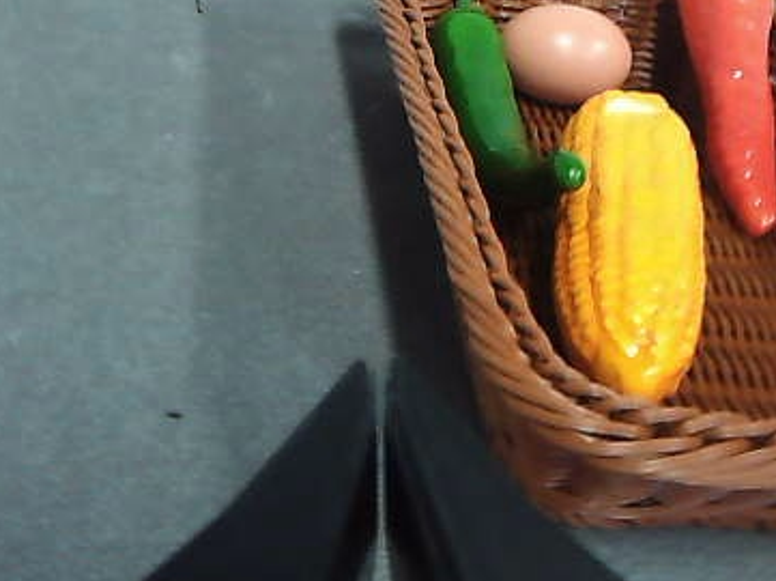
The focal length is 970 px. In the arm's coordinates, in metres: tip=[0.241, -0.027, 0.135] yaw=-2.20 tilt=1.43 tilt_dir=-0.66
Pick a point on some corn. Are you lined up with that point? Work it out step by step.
Corn: pixel (630, 244)
Spot straight below the gripper: below the picture
Gap right in the picture ≈ 0.087 m
Gap up in the picture ≈ 0.142 m
Picture right, in the arm's axes = (cos(yaw), sin(yaw)) = (cos(-2.20), sin(-2.20)) = (-0.589, -0.808)
Picture up, in the arm's axes = (-sin(yaw), cos(yaw)) = (0.808, -0.589)
Move = gap right · picture right + gap up · picture up = 0.087 · (-0.589, -0.808) + 0.142 · (0.808, -0.589) = (0.063, -0.154) m
New position = tip + move = (0.241, -0.027) + (0.063, -0.154) = (0.304, -0.181) m
Distance to move = √(0.063² + (-0.154)²) = 0.166 m
Lined up (within 0.02 m)? 0.166 ≥ 0.02, so no
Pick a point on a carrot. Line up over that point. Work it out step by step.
Carrot: pixel (729, 74)
Spot straight below the gripper: below the picture
Gap right in the picture ≈ 0.161 m
Gap up in the picture ≈ 0.283 m
Picture right, in the arm's axes = (cos(yaw), sin(yaw)) = (cos(-2.20), sin(-2.20)) = (-0.589, -0.808)
Picture up, in the arm's axes = (-sin(yaw), cos(yaw)) = (0.808, -0.589)
Move = gap right · picture right + gap up · picture up = 0.161 · (-0.589, -0.808) + 0.283 · (0.808, -0.589) = (0.134, -0.297) m
New position = tip + move = (0.241, -0.027) + (0.134, -0.297) = (0.375, -0.324) m
Distance to move = √(0.134² + (-0.297)²) = 0.326 m
Lined up before moving (within 0.02 m)? 0.326 ≥ 0.02, so no
